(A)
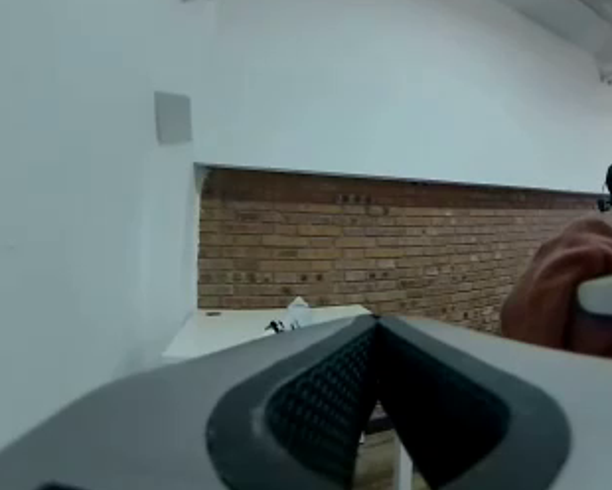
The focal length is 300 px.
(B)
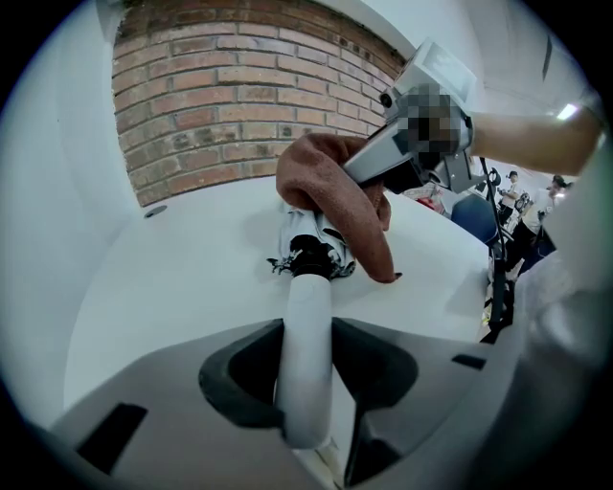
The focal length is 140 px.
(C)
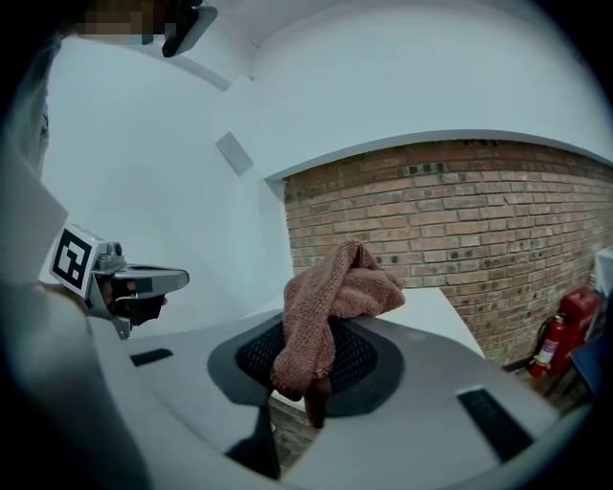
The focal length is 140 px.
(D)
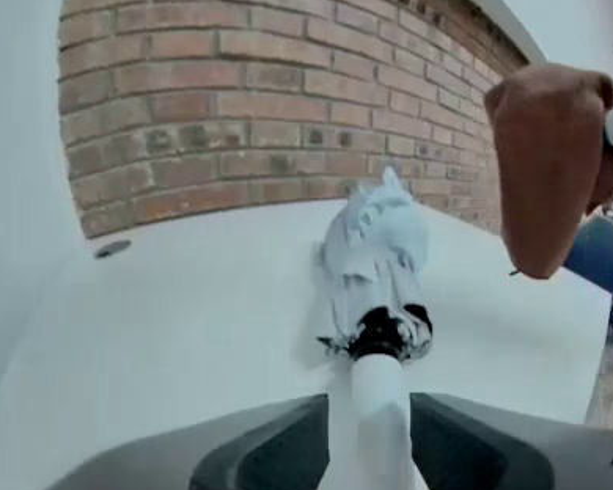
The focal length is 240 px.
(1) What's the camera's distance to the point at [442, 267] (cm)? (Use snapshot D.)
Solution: 30
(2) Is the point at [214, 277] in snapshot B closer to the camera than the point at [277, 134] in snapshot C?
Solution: Yep.
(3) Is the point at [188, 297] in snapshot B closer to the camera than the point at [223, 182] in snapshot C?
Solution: Yep.
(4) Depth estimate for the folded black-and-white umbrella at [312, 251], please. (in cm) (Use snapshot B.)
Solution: 12
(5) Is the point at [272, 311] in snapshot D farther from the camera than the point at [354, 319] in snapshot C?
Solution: Yep.
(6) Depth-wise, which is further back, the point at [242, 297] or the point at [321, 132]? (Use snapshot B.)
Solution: point at [321, 132]
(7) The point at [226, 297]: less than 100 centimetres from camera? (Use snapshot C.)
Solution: Yep.
